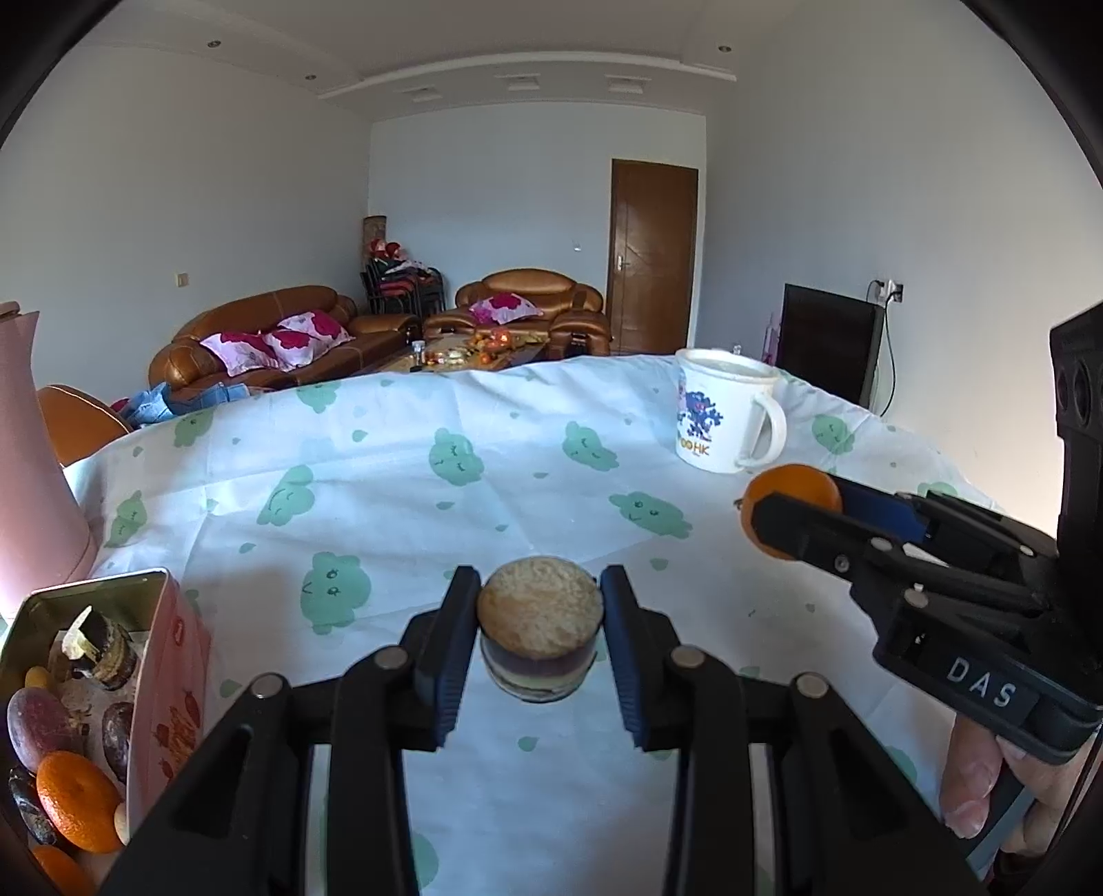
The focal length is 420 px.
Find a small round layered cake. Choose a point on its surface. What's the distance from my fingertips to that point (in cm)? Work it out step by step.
Where the fingertips would meet: at (538, 581), depth ≈ 13.1 cm
Small round layered cake: at (538, 604), depth ≈ 10.7 cm
Forward = object depth − fingertip depth = 10.7 − 13.1 = -2.4 cm
Right of the fingertips ≈ 0.0 cm
Down from the fingertips ≈ 0.0 cm
Total distance = √(forward² + right² + down²) = √((-2.4)² + 0.0² + 0.0²) = 2.4 cm
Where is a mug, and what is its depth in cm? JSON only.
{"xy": [725, 393], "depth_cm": 32.1}
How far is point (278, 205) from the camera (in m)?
2.43
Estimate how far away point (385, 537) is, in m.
0.26
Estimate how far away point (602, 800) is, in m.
0.12
